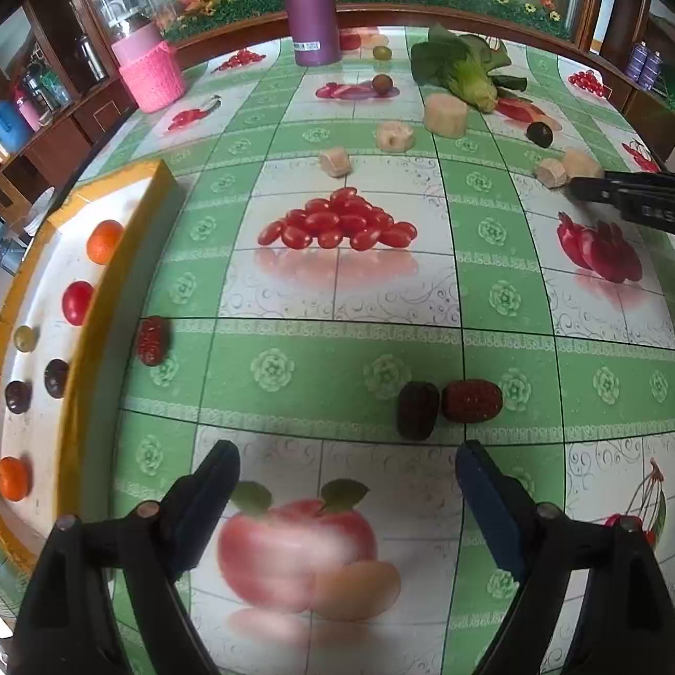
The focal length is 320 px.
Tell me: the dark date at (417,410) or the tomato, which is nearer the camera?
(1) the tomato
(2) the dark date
2
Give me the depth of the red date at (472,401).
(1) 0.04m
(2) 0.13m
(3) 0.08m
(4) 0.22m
2
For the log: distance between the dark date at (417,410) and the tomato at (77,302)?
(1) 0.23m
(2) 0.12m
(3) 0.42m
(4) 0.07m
1
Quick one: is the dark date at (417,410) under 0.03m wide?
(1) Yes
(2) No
1
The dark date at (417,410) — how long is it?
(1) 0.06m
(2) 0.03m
2
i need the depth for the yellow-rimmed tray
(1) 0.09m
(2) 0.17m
2
